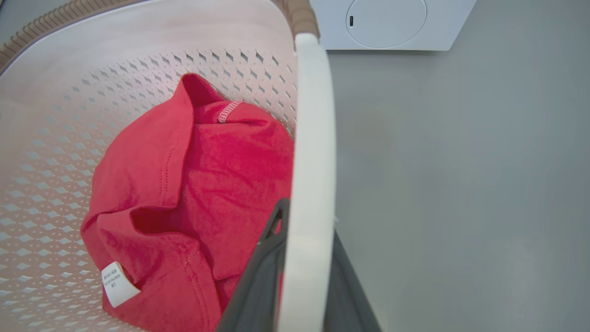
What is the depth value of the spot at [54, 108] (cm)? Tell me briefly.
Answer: Measured from the camera, the spot at [54, 108] is 19.7 cm away.
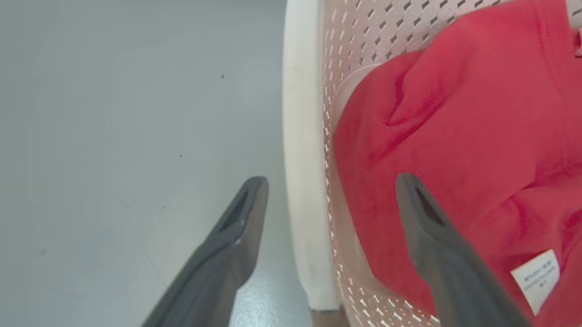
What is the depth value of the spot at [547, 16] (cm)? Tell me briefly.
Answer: Measured from the camera, the spot at [547, 16] is 18.6 cm away.
